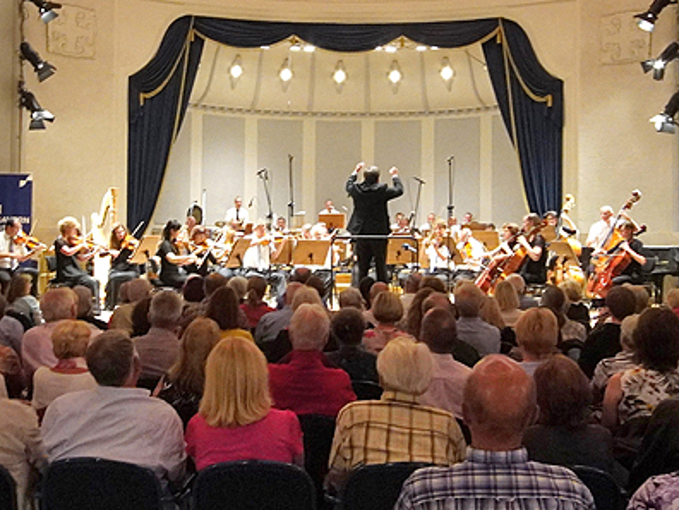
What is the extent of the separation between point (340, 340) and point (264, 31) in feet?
38.6

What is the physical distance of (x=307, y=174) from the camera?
18923 millimetres

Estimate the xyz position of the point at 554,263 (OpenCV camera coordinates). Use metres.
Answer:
(2.37, 0.09, 13.60)

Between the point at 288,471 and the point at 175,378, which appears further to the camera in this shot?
the point at 175,378

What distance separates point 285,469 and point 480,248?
11310 millimetres

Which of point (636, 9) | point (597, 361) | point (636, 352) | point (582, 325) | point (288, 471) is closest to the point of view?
point (288, 471)

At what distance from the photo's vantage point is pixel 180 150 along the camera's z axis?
17.9 metres

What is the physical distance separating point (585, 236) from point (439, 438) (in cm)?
1242

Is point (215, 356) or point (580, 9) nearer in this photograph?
point (215, 356)

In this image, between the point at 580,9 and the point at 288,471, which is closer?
the point at 288,471

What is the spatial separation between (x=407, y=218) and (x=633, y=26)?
4144mm

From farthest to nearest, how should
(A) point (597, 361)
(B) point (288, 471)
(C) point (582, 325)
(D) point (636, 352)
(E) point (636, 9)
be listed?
(E) point (636, 9), (C) point (582, 325), (A) point (597, 361), (D) point (636, 352), (B) point (288, 471)

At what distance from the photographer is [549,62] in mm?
15675

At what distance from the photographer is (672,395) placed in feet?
12.2

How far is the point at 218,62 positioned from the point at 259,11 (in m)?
1.98

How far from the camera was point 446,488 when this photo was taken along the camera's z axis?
2.40m

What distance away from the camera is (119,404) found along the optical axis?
3.48m

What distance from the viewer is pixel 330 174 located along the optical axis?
19.1 metres

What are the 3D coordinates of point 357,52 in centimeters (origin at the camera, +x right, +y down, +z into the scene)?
(25, -273, 1670)

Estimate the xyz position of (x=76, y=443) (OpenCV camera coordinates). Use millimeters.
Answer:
(-727, 522, 3440)

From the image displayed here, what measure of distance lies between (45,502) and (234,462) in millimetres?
553

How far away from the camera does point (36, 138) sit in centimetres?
1456

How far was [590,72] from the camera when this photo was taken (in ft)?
50.0
